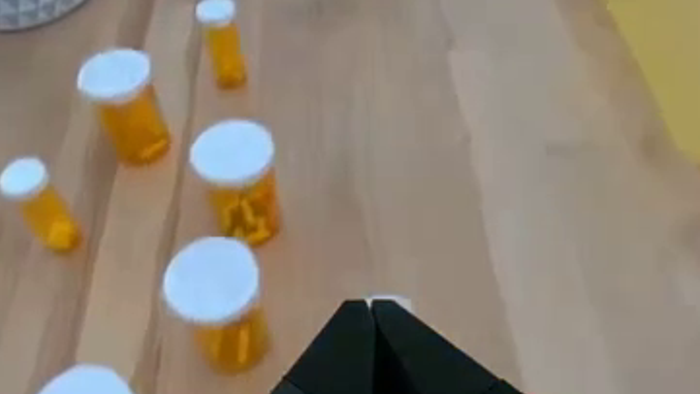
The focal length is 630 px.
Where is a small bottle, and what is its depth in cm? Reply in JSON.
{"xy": [24, 183], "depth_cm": 34.1}
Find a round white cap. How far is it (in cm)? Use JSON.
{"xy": [210, 290], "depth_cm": 28.3}
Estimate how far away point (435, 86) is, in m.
0.443
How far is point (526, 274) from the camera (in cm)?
34.9
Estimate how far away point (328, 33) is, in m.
0.489
